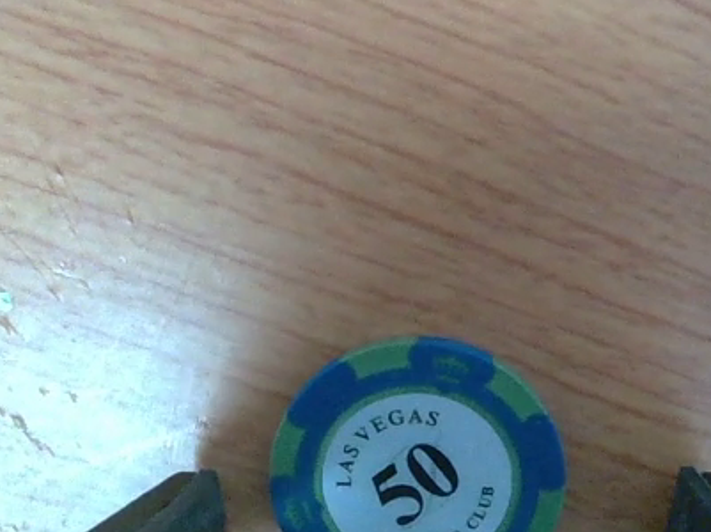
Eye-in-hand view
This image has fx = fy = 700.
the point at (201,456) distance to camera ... 9.8 cm
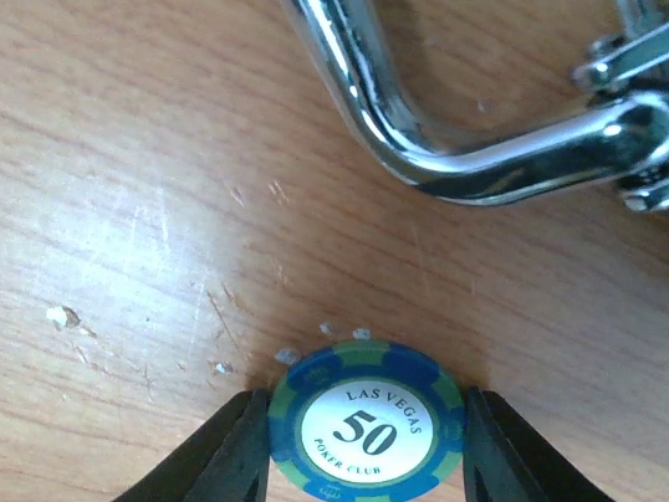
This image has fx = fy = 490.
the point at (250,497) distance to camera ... 8.1 cm
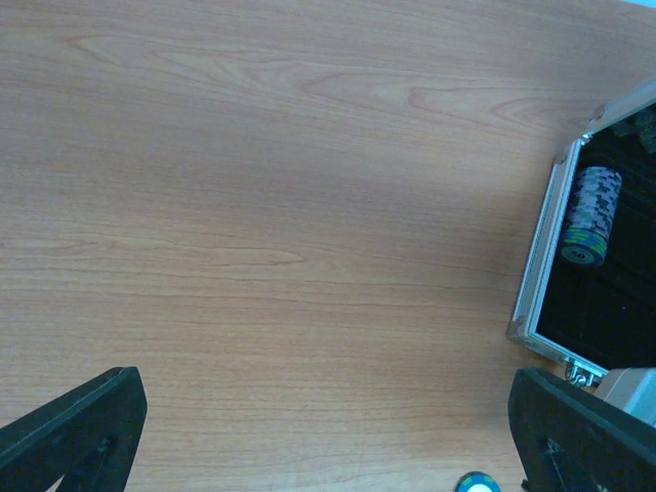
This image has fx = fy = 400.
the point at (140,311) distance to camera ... 29.4 cm
